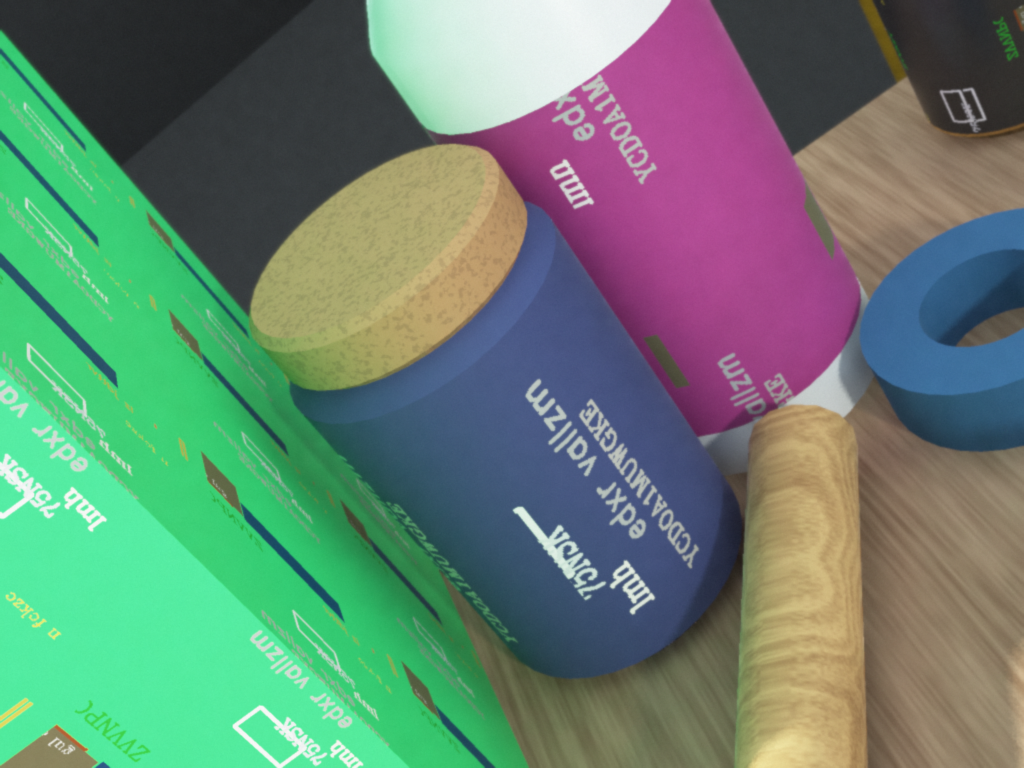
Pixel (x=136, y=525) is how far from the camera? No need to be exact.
20 cm.
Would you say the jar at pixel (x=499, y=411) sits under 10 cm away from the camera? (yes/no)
No.
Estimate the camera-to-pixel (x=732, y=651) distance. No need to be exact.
32 cm.
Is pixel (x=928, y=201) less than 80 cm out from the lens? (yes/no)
Yes.
